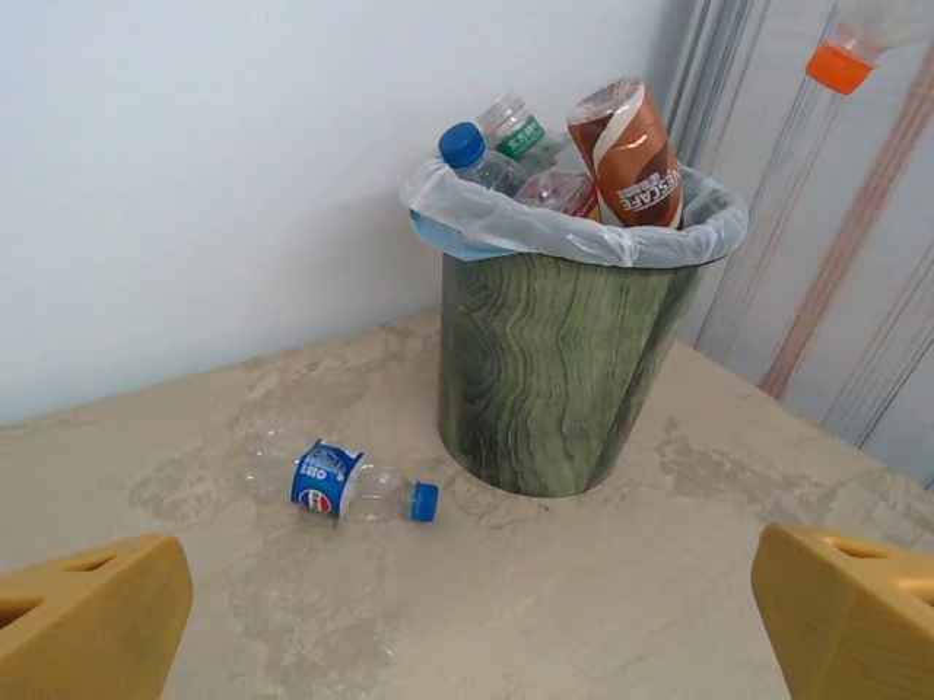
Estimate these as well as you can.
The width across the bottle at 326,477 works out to 5.4 cm.
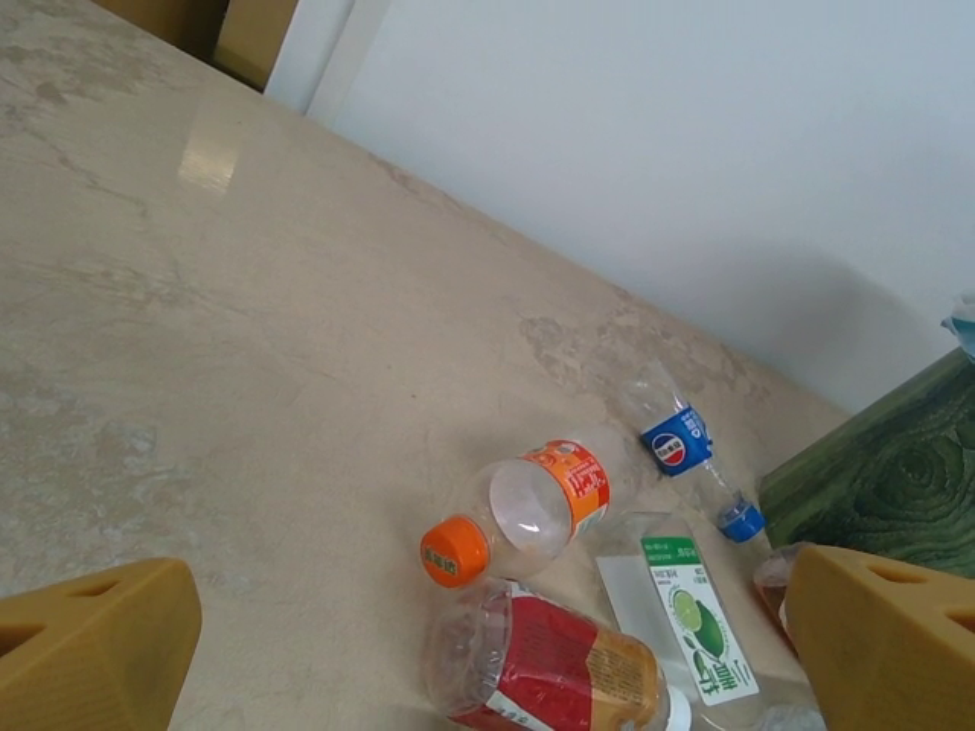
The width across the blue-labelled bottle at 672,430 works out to 4.4 cm.
